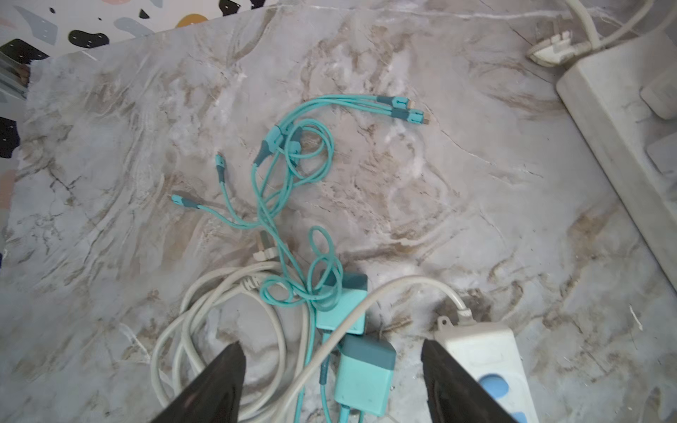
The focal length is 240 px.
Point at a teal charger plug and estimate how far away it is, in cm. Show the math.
Position in the image: (367, 356)
Opposite edges: (338, 370), (391, 379)
Size in the image = sqrt((391 - 338)**2 + (379 - 370)**2) = 54 px
Physical size ~ 4.1 cm
Distance = focal length * physical size / size in the image = 240 * 4.1 / 54 = 18.2 cm
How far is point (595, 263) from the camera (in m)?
0.203
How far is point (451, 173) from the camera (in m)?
0.232
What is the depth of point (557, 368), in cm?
19.1
